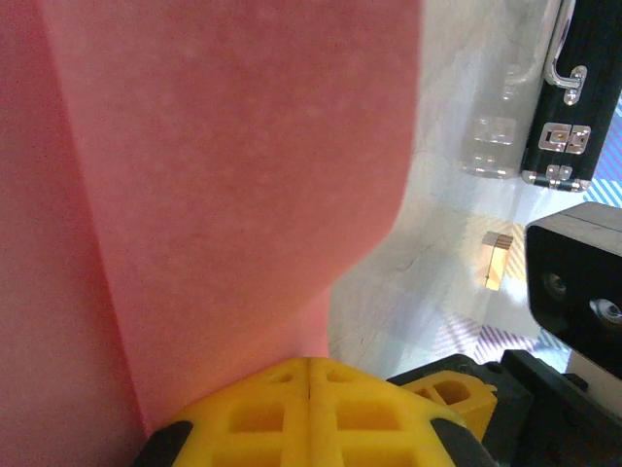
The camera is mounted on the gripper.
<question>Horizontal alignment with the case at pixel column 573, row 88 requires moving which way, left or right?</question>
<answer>Right for the case at pixel column 573, row 88.</answer>
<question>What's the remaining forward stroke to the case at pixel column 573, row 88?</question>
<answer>Roughly 0.329 metres.</answer>
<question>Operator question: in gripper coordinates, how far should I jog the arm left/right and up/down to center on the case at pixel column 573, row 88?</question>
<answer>The gripper should go 0.264 metres to the right and 0.039 metres up.</answer>
